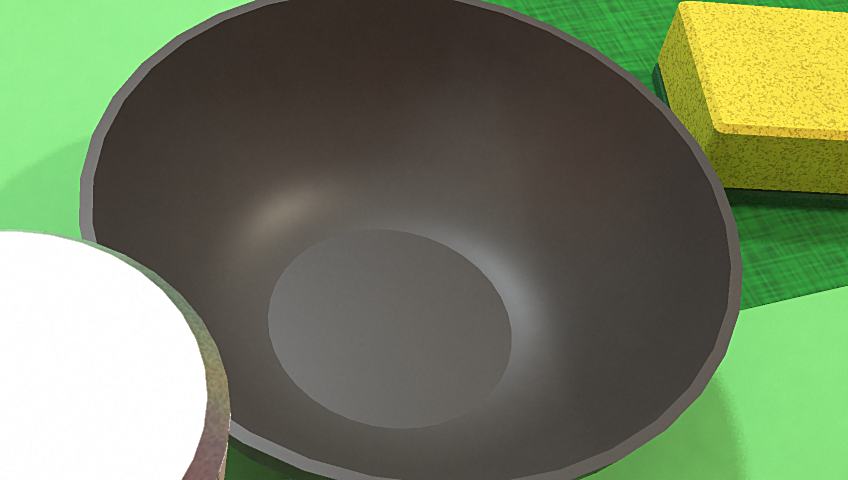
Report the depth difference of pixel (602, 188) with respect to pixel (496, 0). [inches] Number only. -3.5
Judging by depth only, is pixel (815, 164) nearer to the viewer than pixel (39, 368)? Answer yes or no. No
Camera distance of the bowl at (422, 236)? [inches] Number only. 15.5
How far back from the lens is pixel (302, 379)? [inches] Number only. 14.0
